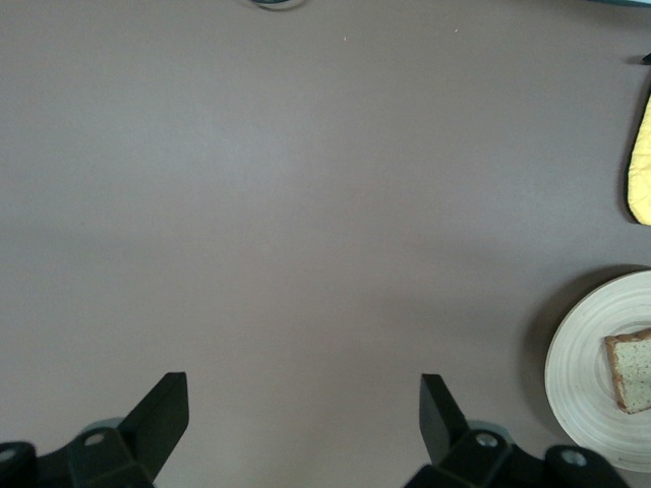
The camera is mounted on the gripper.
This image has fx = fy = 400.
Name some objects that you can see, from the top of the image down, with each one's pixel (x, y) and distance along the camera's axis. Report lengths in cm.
- bread slice: [629, 356]; 56.6 cm
- white plate: [580, 390]; 57.5 cm

